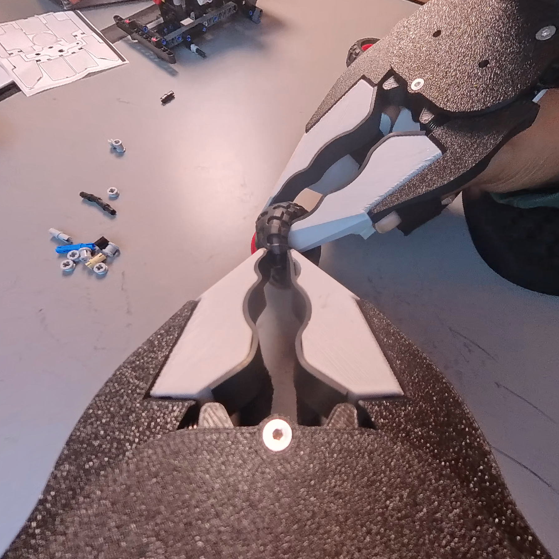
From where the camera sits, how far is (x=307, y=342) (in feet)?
0.257

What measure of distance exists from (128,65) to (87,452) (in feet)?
1.230

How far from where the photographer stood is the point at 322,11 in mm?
361

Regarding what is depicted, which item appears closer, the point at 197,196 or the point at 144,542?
the point at 144,542

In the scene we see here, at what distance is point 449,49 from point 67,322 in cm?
25.5

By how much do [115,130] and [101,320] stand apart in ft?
0.603

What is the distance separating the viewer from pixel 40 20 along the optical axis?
0.287m

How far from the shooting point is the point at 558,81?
0.320 ft

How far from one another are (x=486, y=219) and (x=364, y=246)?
10.4 cm

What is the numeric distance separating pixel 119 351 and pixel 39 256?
96mm

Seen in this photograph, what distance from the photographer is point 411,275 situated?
19.1cm

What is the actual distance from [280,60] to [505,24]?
0.900 ft

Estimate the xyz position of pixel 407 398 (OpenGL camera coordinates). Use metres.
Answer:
(0.032, -0.030, -0.063)

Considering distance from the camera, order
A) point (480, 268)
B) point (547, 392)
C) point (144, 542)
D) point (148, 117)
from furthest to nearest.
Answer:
1. point (148, 117)
2. point (480, 268)
3. point (547, 392)
4. point (144, 542)

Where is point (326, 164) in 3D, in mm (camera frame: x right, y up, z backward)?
(30, 72, -156)

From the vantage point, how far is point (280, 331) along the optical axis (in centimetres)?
16.8

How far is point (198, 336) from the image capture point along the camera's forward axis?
0.081 m

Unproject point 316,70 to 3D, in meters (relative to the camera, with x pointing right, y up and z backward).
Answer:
(0.045, 0.252, -0.298)

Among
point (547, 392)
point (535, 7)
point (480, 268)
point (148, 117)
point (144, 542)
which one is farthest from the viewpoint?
point (148, 117)

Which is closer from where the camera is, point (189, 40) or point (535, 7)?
point (535, 7)

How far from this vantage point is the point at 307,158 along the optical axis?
0.493 feet

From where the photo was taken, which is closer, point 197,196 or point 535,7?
point 535,7

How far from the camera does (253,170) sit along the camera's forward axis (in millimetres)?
226
